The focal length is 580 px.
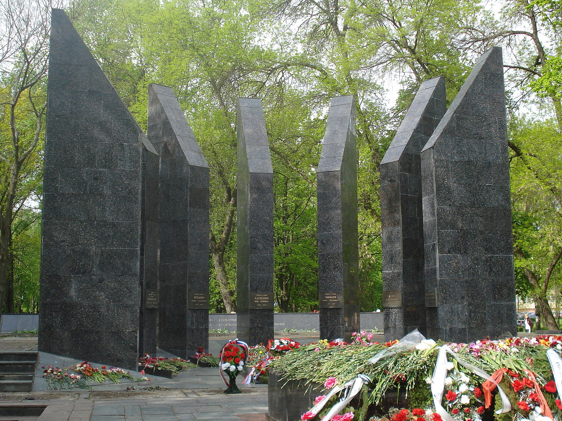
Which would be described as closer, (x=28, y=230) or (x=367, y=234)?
(x=367, y=234)

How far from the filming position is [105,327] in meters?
11.4

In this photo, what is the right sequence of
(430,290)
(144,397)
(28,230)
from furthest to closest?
(28,230)
(430,290)
(144,397)

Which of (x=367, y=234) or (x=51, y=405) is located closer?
(x=51, y=405)

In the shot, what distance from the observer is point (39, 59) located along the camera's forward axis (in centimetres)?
2278

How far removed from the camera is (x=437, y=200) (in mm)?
11827

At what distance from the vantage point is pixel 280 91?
88.1ft

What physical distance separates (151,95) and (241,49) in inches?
477

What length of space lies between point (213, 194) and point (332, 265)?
16.9 metres

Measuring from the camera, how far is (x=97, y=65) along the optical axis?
1228 centimetres

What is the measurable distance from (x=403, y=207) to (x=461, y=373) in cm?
906

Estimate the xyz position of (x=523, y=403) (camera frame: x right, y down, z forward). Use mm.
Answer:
(1858, 1484, 4478)

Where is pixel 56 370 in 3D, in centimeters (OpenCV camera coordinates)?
(-405, 290, 1054)

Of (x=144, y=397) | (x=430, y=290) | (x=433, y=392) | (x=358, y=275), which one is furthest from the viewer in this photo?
(x=358, y=275)

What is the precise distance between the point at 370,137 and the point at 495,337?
1381cm

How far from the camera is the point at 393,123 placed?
996 inches

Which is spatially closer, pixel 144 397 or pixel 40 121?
pixel 144 397

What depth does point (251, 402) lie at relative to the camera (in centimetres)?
905

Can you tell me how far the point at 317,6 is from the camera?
90.4ft

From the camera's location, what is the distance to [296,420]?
622 cm

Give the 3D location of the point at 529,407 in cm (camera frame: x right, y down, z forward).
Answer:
(193, 153, 453)

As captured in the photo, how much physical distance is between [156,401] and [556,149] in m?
16.8

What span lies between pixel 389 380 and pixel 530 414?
1.12m
